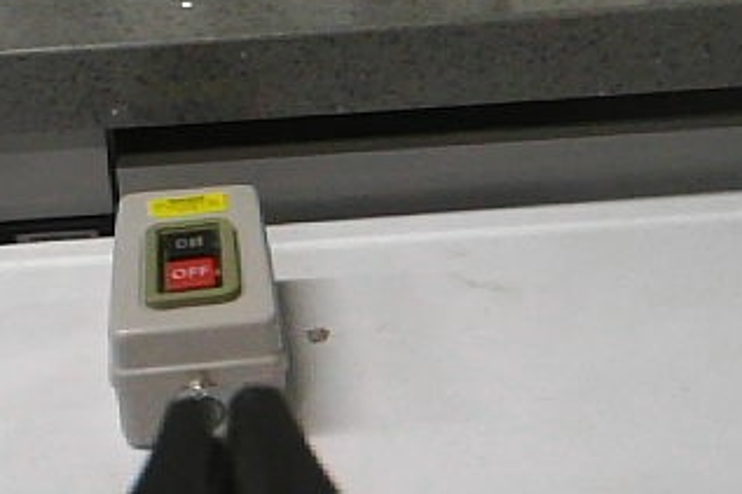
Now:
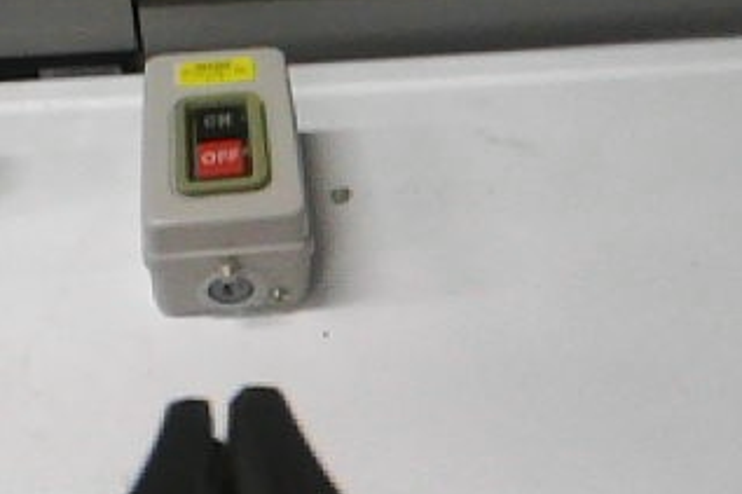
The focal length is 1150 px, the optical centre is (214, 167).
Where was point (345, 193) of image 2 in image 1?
[321, 333]
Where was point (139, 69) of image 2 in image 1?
[116, 230]
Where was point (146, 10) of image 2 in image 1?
[123, 170]
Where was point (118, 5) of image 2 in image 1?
[95, 165]
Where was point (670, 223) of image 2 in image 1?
[659, 353]
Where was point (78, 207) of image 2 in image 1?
[47, 350]
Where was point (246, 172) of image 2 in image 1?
[217, 284]
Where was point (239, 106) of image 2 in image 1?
[211, 231]
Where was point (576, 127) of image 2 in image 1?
[556, 270]
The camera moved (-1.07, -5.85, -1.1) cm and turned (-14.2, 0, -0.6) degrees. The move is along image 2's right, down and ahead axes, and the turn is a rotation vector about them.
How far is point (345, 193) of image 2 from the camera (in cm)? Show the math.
Same point in image 1: (321, 333)
Lens distortion: small
Without the rotation = (321, 333) rotated by (14.2, 0, 0.6) degrees = (320, 48)
Disparity in y = 48 - 193 = -145 px
Pixels from centre = 48 - 167 = -119 px
Depth = (focal length * move down - pixels from centre * move ahead) / disparity = (1150 * (-5.85) - (-119) * (-1.1)) / (-145) = (-6727.5 - 130.9) / (-145) = -6858.4 / (-145) = 47.3 cm
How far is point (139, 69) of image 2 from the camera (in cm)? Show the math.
Same point in image 1: (116, 230)
Lens distortion: small
Without the rotation = (116, 230) rotated by (14.2, 0, 0.6) degrees = (115, -59)
Disparity in y = -59 - 69 = -128 px
Pixels from centre = -59 - 167 = -226 px
Depth = (focal length * move down - pixels from centre * move ahead) / disparity = (1150 * (-5.85) - (-226) * (-1.1)) / (-128) = (-6727.5 - 248.6) / (-128) = -6976.1 / (-128) = 54.5 cm
